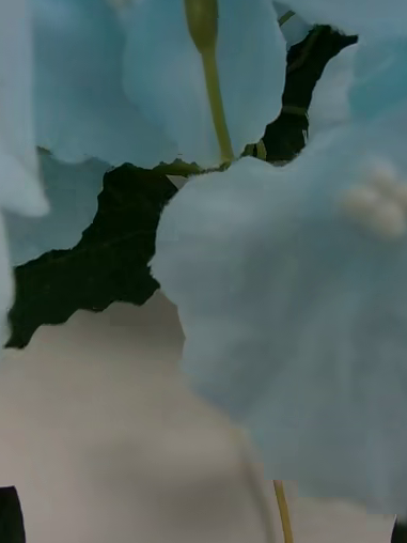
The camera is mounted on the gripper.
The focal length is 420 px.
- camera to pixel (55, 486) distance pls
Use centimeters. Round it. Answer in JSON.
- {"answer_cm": 15}
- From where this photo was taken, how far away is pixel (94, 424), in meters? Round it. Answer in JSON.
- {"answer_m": 0.14}
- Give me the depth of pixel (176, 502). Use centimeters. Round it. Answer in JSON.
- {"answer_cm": 15}
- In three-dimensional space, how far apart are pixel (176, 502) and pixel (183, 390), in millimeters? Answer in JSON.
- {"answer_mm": 46}
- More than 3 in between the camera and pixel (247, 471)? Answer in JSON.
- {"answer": true}
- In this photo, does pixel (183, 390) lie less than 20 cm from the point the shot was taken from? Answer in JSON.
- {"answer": true}
